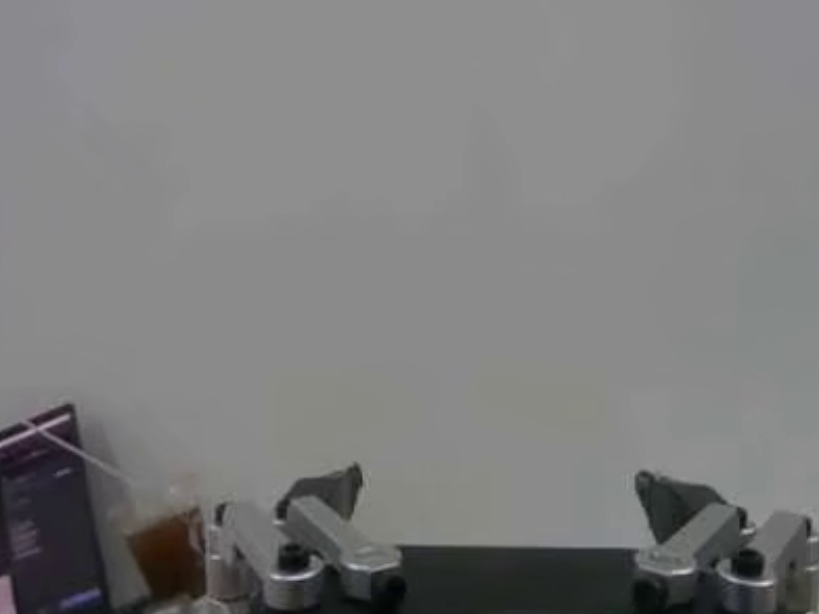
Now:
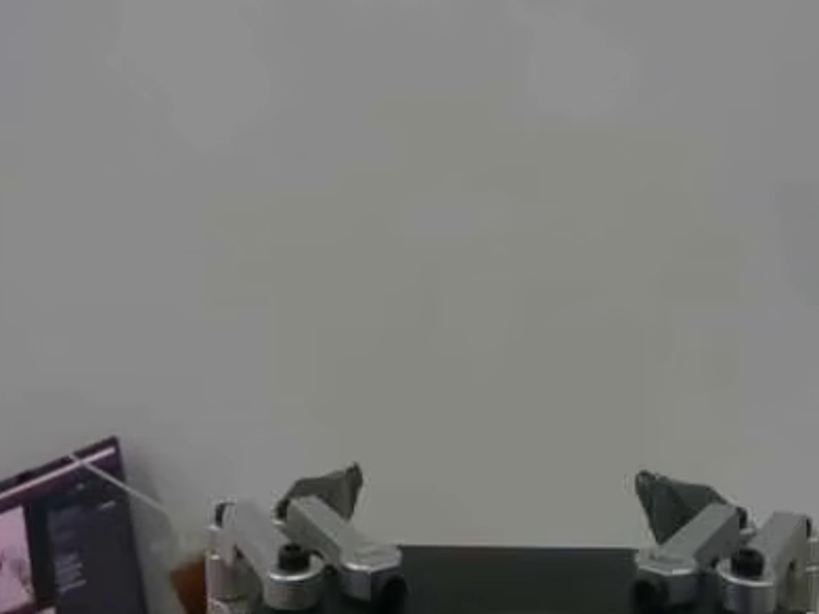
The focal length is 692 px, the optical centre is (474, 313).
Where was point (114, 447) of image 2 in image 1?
[69, 414]
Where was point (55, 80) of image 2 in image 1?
[2, 37]
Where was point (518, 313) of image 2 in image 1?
[476, 280]
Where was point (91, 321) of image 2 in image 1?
[44, 287]
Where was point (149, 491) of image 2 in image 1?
[106, 457]
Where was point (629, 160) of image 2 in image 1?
[587, 129]
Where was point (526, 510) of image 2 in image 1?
[483, 474]
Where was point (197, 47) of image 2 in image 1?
[152, 5]
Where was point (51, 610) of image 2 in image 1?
[6, 578]
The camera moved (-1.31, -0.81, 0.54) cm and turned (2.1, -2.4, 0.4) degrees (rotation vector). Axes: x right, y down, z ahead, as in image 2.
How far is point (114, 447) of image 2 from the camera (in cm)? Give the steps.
Match in image 1: (69, 414)
Lens distortion: small
Without the rotation = (69, 414) rotated by (-2.1, 2.4, -0.4) degrees = (106, 440)
Parallax in x = 106 - 114 = -8 px, too small to triangulate
Depth ≈ 81.8 cm
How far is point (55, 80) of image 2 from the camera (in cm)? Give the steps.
Match in image 1: (2, 37)
Lens distortion: small
Without the rotation = (2, 37) rotated by (-2.1, 2.4, -0.4) degrees = (48, 76)
Parallax in x = 48 - 55 = -7 px, too small to triangulate
Depth ≈ 82.5 cm
